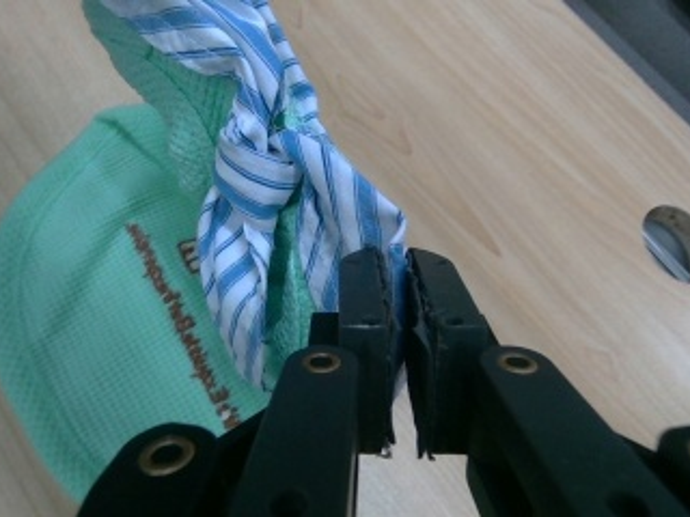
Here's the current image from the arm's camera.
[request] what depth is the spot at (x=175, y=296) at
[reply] 19.7 centimetres
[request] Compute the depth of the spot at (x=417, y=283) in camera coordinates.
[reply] 9.1 centimetres
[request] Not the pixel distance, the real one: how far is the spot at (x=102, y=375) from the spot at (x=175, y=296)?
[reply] 4.0 centimetres
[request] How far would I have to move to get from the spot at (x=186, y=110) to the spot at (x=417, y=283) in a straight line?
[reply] 7.0 centimetres
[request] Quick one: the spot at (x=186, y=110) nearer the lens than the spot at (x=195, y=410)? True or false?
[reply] true
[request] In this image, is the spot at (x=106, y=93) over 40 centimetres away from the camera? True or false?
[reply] false
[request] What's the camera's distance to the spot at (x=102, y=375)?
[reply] 18.0 centimetres
